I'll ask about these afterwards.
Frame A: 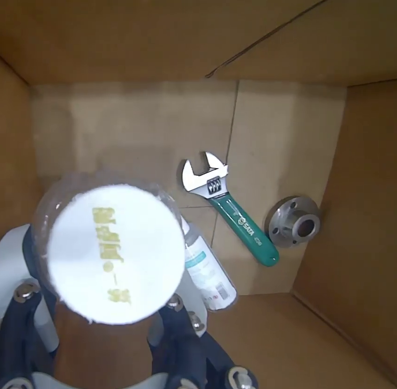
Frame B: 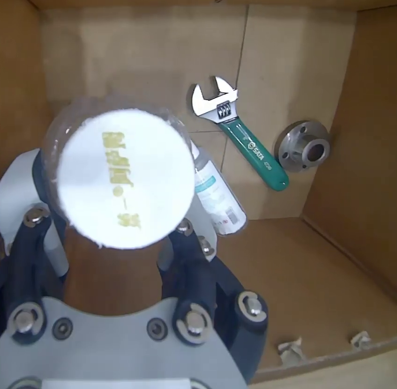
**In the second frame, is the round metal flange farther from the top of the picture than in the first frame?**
No

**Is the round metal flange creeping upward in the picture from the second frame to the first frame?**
No

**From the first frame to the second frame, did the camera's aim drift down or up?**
Down

